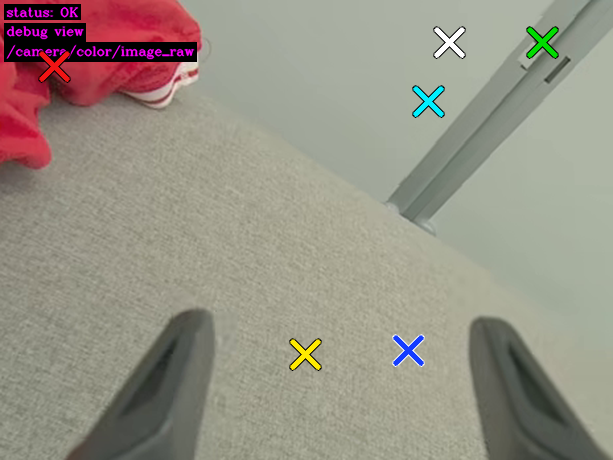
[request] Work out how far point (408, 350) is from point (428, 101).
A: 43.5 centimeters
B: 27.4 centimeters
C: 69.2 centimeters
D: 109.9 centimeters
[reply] A
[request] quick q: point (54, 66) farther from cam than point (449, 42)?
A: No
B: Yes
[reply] A
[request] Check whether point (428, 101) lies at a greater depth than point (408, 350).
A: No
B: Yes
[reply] B
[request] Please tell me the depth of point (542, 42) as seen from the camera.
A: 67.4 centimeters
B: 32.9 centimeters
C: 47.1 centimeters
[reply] A
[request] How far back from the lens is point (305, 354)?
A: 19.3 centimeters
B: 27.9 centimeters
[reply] B
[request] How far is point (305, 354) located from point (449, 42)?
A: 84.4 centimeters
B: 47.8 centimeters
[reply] B
